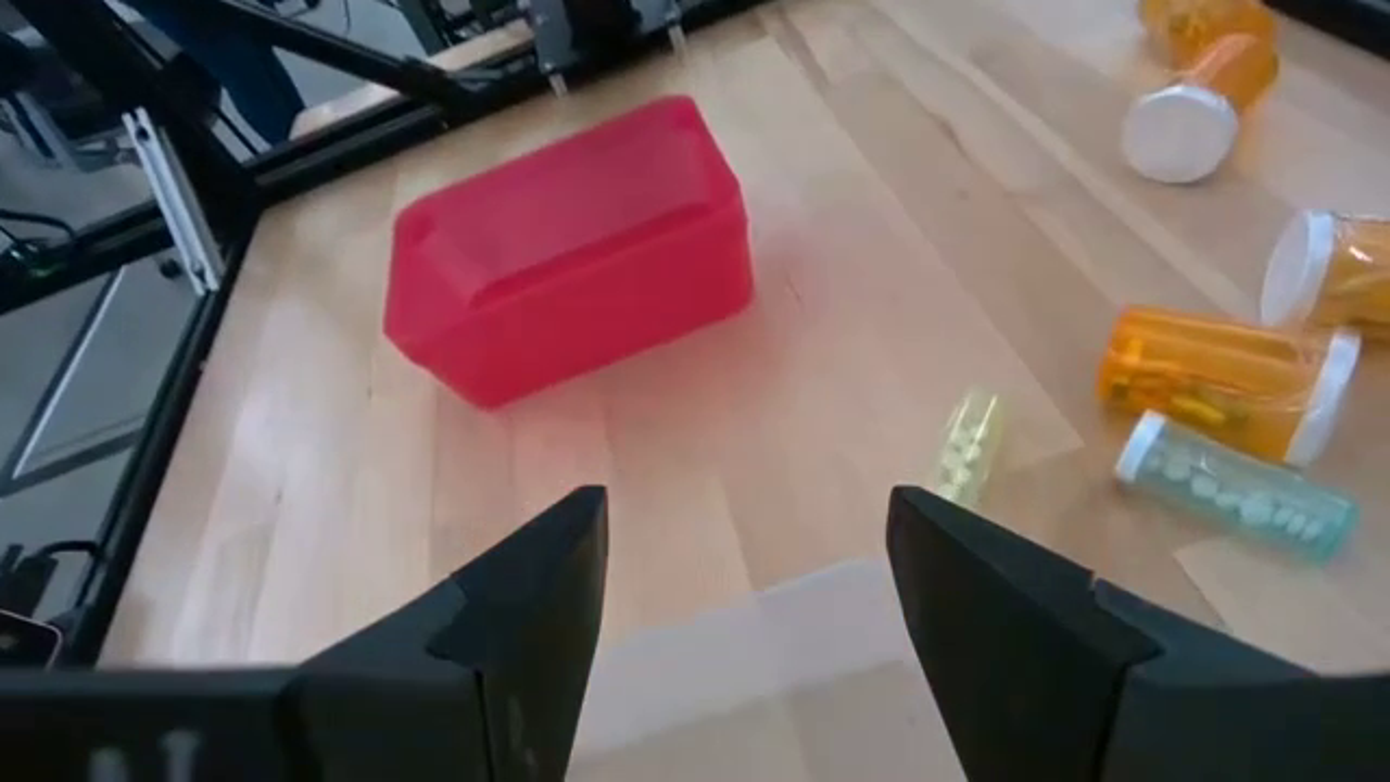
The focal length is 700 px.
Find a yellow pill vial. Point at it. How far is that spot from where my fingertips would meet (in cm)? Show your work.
Where the fingertips would meet: pixel (762, 511), depth ≈ 10.9 cm
Yellow pill vial: pixel (1180, 129), depth ≈ 32.3 cm
Forward = object depth - fingertip depth = 32.3 - 10.9 = 21.4 cm
Right of the fingertips ≈ 21.6 cm
Down from the fingertips ≈ -14.1 cm
Total distance = sqrt(forward^2 + right^2 + down^2) = sqrt(21.4^2 + 21.6^2 + (-14.1)^2) = 33.5 cm
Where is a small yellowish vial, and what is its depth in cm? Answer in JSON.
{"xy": [978, 420], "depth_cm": 28.5}
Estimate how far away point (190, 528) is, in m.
0.39
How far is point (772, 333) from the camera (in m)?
0.35
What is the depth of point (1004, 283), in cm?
33.2
